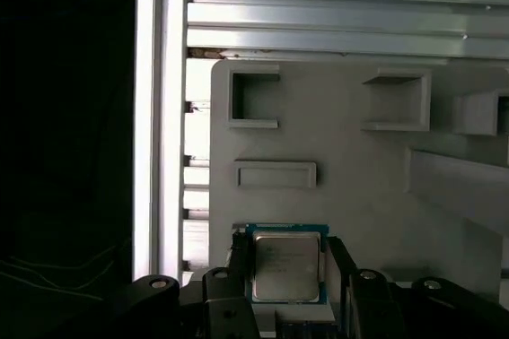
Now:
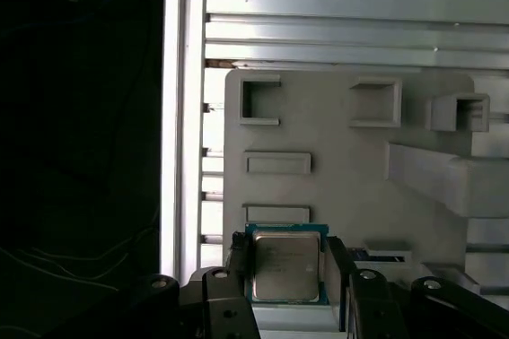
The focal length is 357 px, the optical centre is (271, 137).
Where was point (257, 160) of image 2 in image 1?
[250, 170]
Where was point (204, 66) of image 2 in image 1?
[185, 56]
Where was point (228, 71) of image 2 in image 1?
[215, 62]
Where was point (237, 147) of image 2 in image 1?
[226, 155]
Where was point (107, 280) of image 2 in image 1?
[91, 289]
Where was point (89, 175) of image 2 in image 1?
[72, 179]
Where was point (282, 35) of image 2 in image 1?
[280, 19]
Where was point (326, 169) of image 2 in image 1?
[334, 182]
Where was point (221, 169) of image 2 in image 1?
[206, 182]
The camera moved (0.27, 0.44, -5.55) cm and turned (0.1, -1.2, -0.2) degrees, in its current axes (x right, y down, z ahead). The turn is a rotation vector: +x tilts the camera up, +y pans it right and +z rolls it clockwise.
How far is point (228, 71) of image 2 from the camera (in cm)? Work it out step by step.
In image 1: (215, 62)
Lens distortion: small
Corrected for the turn = (215, 62) rotated by (-0.1, 1.2, 0.2) degrees = (223, 63)
Parallax in y = 63 - 71 = -8 px, too small to triangulate
Depth ~ 31.5 cm
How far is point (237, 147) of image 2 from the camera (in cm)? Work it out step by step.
In image 1: (226, 155)
Lens distortion: small
Corrected for the turn = (226, 155) rotated by (-0.1, 1.2, 0.2) degrees = (234, 155)
Parallax in y = 155 - 147 = 8 px, too small to triangulate
Depth ~ 31.2 cm
